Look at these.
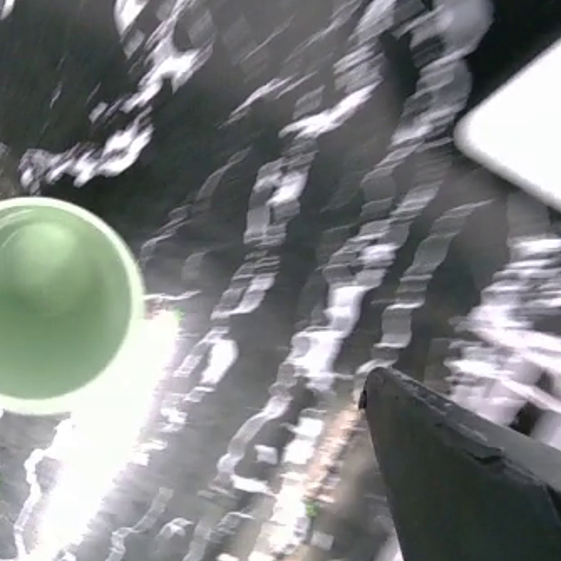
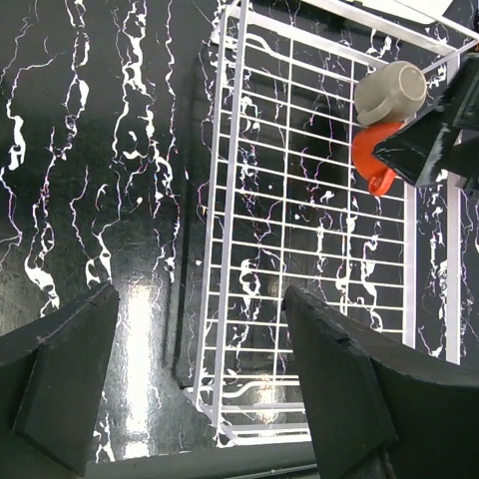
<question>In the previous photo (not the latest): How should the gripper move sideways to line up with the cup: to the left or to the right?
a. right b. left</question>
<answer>b</answer>
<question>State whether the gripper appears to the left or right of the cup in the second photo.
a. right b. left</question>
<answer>b</answer>
